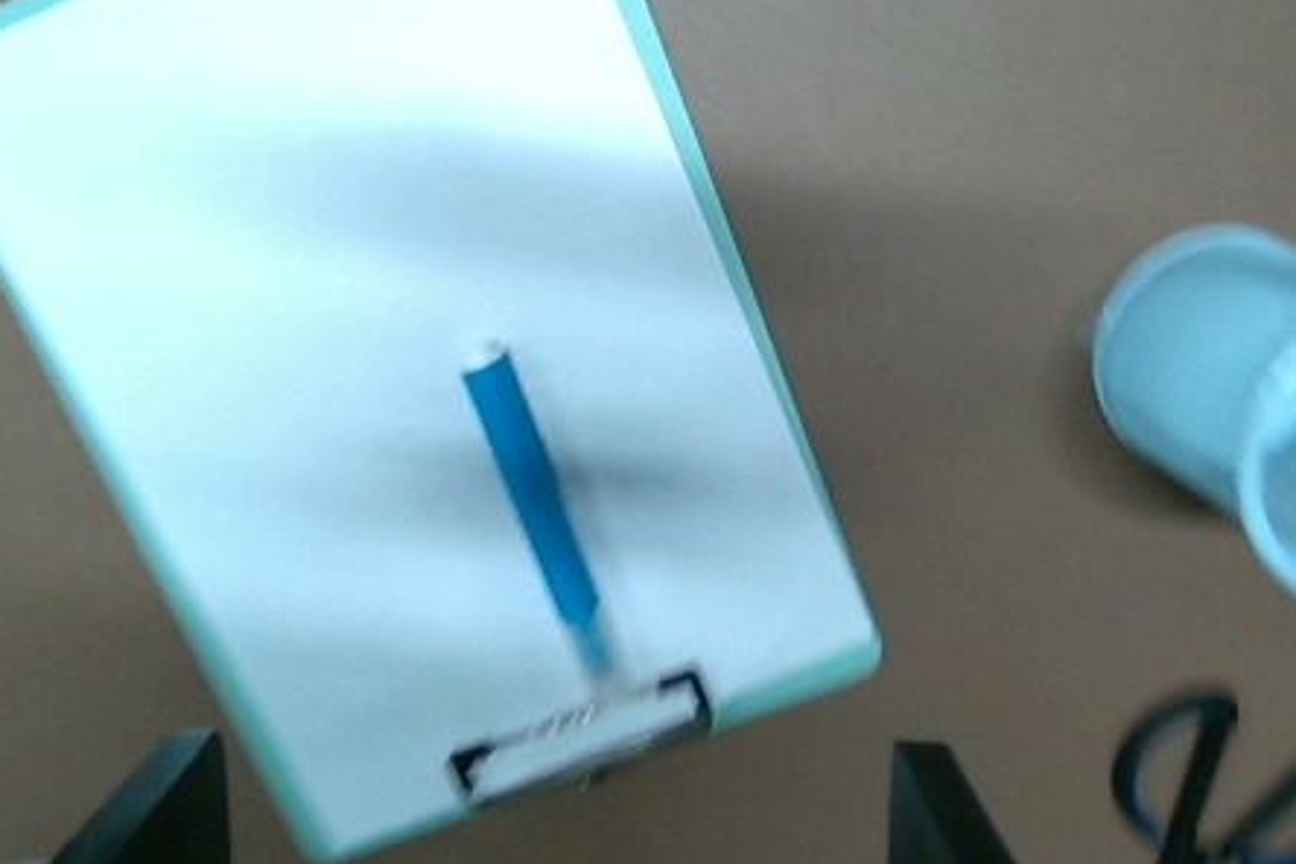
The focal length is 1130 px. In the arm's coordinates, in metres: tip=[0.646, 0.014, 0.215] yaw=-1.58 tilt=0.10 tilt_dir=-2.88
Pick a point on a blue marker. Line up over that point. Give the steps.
Blue marker: pixel (515, 442)
Spot straight below the gripper: (585, 400)
Error right in the picture ≈ -0.023 m
Error up in the picture ≈ -0.010 m
Picture right, in the arm's axes = (cos(yaw), sin(yaw)) = (cos(-1.58), sin(-1.58)) = (-0.009, -1.000)
Picture up, in the arm's axes = (-sin(yaw), cos(yaw)) = (1.000, -0.009)
Move = error right × picture right + error up × picture up = -0.023 × (-0.009, -1.000) + (-0.010) × (1.000, -0.009) = (-0.010, 0.023) m
Target = tip + move = (0.646, 0.014) + (-0.010, 0.023) = (0.636, 0.037) m
Distance to move = √((-0.010)² + 0.023²) = 0.025 m
Already lined up (within 0.02 m)? 0.025 ≥ 0.02, so no
